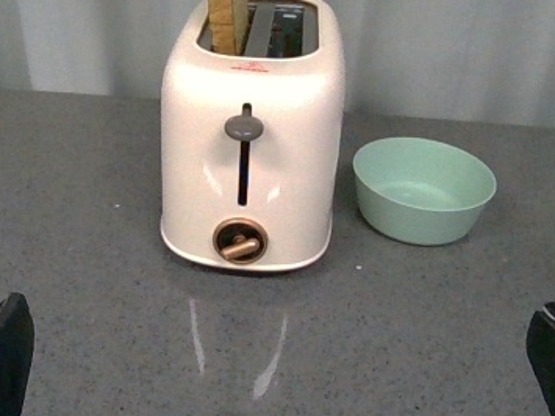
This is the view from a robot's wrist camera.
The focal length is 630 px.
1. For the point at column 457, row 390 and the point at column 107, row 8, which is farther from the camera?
For the point at column 457, row 390 versus the point at column 107, row 8, the deeper object is the point at column 107, row 8.
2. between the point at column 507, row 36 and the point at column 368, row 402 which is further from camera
Out of the point at column 507, row 36 and the point at column 368, row 402, the one further from the camera is the point at column 507, row 36.
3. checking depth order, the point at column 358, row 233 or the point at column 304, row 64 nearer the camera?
Between the point at column 358, row 233 and the point at column 304, row 64, the one closer to the camera is the point at column 304, row 64.
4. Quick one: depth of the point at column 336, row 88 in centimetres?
Along the camera's viewing axis, the point at column 336, row 88 is 41 cm out.
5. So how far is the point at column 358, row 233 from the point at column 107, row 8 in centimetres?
The estimated distance from the point at column 107, row 8 to the point at column 358, row 233 is 39 cm.
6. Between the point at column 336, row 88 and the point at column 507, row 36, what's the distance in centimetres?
The distance of the point at column 336, row 88 from the point at column 507, row 36 is about 37 cm.
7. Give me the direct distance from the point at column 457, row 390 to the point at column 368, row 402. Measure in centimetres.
The point at column 457, row 390 and the point at column 368, row 402 sit about 6 cm from each other.
